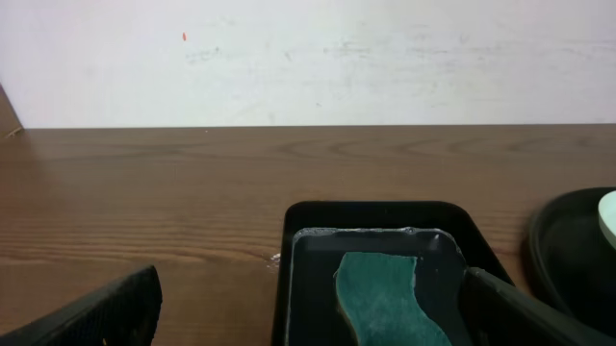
Input: Annotating this image, I draw a line starting at the green sponge near (386, 317) and ending at the gripper. Does it head left or right?
Output: left
Input: Which sideways direction, left or right, would bring the gripper nearer to the green sponge near (386, 317) as the camera sees it?
Output: right
